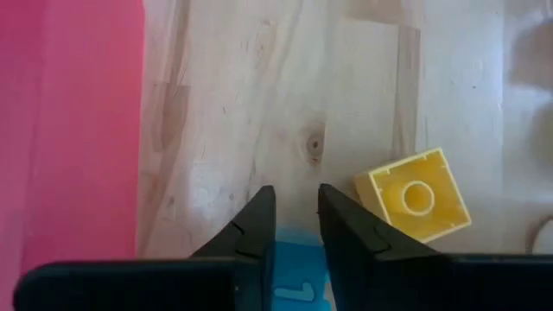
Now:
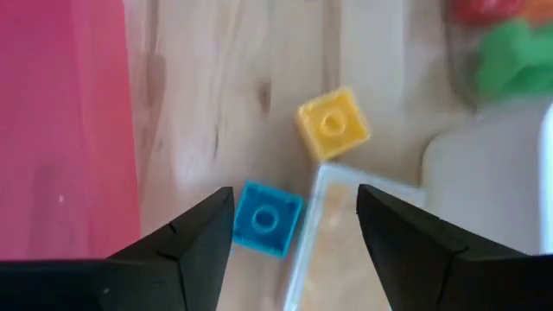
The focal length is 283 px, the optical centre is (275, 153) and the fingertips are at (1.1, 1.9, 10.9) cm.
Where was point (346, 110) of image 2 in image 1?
[438, 181]
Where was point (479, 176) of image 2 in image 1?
out of view
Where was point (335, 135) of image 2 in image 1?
[418, 214]
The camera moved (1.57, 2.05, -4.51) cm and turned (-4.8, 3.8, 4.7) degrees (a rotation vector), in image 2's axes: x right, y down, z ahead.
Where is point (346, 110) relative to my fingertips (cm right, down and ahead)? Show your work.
In image 1: (438, 181)
Lens distortion: small
Corrected for the turn = (438, 181) rotated by (4.8, -3.8, -4.7) degrees = (414, 144)
Shift in x = 414 − 346 = 68 px
Pixels from centre = 414 − 275 = 139 px
Depth = (focal length × move right − pixels from centre × move ahead) ÷ shift = (283 × 1.57 − 139 × (-4.51)) ÷ 68 = (444.31 − (-626.89)) ÷ 68 = 1071.2 ÷ 68 = 15.8 cm
Right of the camera = (x − centre x) × depth ÷ focal length = (346 − 275) × 15.8 ÷ 283 = 4.0 cm
Down from the camera = (y − centre y) × depth ÷ focal length = (110 − 153) × 15.8 ÷ 283 = -2.4 cm
Offset = (right, down, depth) − fingertips = (4.0, -2.4, 15.8) − (1.1, 1.9, 10.9) = (2.9, -4.3, 4.9) cm
Would closing now pinch that exact spot? no
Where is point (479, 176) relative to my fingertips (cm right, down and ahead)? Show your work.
In image 1: out of view, so can't triangulate
Depth by eye ≈ 12.7 cm
Right of the camera ≈ 9.3 cm
Down from the camera ≈ 1.1 cm
Offset = (right, down, depth) − fingertips = (9.3, 1.1, 12.7) − (1.1, 1.9, 10.9) = (8.2, -0.8, 1.8) cm
Would closing now pinch that exact spot? no
